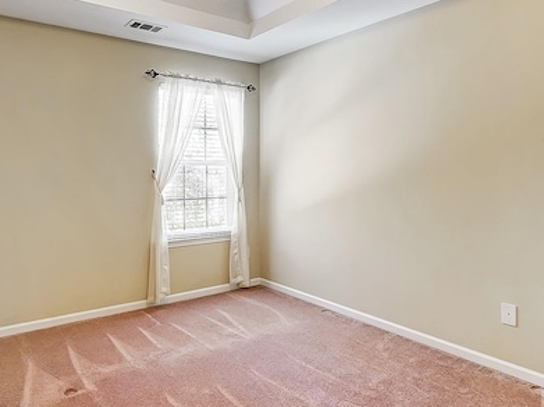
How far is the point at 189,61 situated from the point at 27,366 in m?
2.85

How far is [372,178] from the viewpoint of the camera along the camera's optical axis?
3.48m

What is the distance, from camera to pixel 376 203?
3.46m

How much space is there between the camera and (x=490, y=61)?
2739 mm

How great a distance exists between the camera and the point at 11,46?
9.89 feet

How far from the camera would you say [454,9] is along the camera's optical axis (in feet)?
9.45

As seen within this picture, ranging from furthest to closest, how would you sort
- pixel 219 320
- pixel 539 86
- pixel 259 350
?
1. pixel 219 320
2. pixel 259 350
3. pixel 539 86

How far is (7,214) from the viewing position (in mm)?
3089

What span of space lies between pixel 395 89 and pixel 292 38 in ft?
3.39

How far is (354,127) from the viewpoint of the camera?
357 centimetres

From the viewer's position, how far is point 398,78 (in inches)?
127

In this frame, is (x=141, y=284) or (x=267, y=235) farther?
(x=267, y=235)

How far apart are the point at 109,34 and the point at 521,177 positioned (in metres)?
3.23

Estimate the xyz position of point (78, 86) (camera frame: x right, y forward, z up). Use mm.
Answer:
(-1610, 3341, 972)

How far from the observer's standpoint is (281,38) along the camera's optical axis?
143 inches

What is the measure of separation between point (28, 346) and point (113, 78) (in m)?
2.21

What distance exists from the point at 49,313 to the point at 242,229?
193 cm

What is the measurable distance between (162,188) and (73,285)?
1.11 metres

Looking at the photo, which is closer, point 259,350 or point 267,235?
point 259,350

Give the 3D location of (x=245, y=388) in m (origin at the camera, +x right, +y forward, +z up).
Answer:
(-0.16, 2.51, -1.06)

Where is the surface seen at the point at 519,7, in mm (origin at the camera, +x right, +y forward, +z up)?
(1471, 2585, 1180)

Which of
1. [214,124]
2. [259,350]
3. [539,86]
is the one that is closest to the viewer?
[539,86]

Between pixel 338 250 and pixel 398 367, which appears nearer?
pixel 398 367
